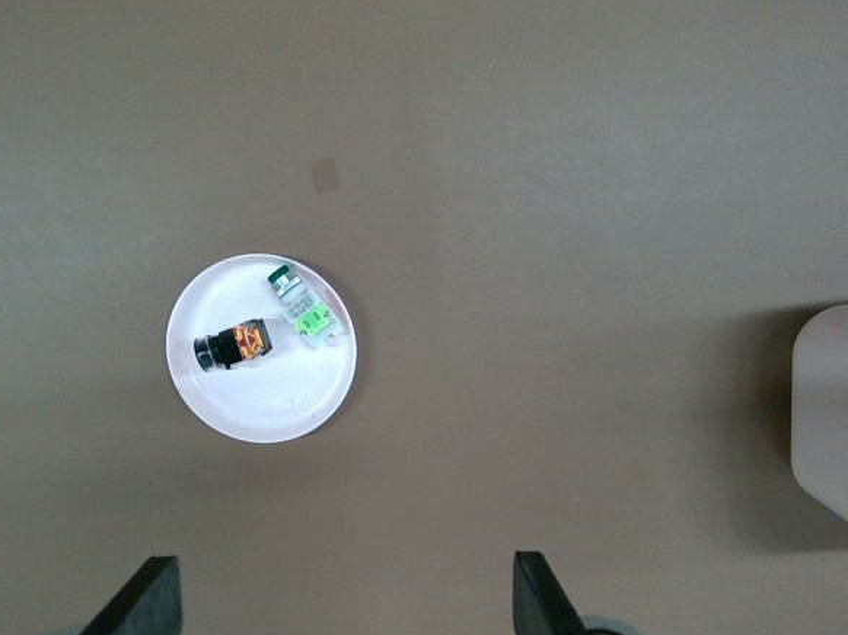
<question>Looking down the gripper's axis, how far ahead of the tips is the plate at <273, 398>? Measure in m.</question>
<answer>0.405 metres</answer>
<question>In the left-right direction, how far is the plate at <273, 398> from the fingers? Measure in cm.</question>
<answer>10.4 centimetres to the left</answer>
